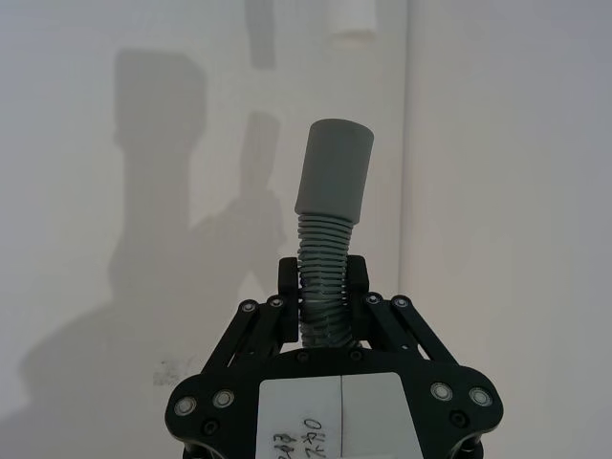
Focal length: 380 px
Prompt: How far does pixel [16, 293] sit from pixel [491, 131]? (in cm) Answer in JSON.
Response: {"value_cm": 42.0}

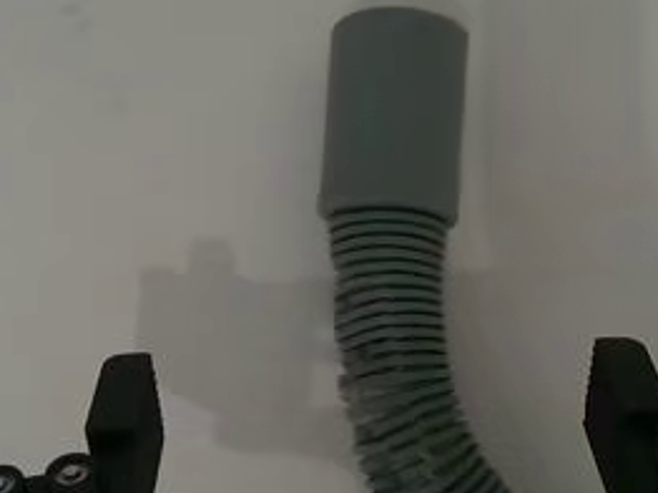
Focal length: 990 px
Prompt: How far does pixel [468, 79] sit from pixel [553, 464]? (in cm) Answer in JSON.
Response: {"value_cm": 7.7}

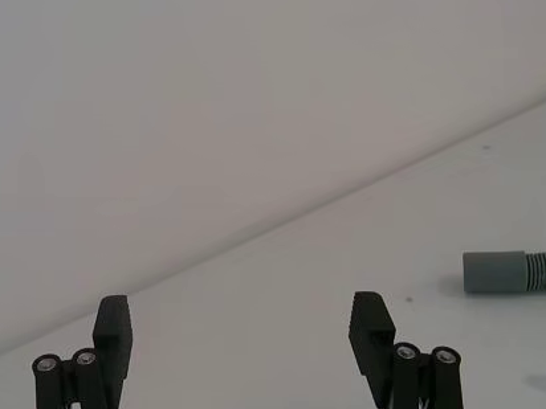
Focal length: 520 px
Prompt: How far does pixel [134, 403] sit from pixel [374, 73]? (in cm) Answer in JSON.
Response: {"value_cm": 38.7}

